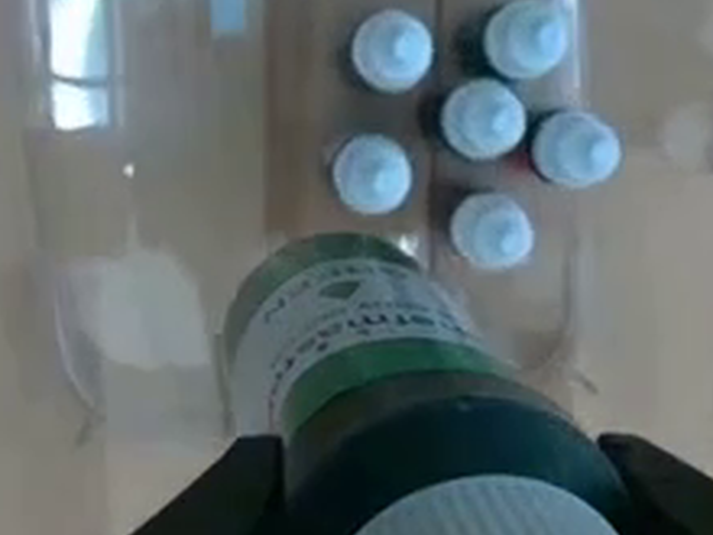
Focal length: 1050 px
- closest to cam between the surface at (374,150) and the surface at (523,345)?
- the surface at (374,150)
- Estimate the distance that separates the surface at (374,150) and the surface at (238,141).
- about 4.9 centimetres
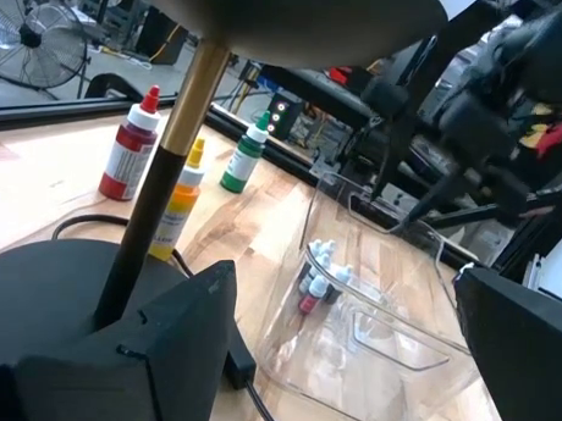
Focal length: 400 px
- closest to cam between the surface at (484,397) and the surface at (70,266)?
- the surface at (70,266)
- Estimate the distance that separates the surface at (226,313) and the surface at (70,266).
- about 22.0 centimetres
